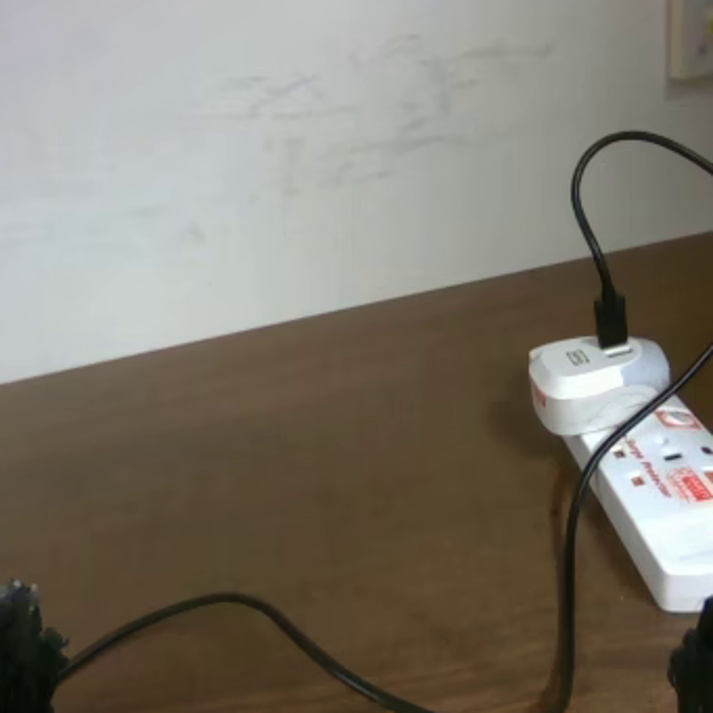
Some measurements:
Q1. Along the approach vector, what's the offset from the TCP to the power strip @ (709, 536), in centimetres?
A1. Estimated 16.0 centimetres.

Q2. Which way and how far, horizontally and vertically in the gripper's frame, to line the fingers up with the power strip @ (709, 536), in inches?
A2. It's 5.6 inches right and 4.3 inches down.

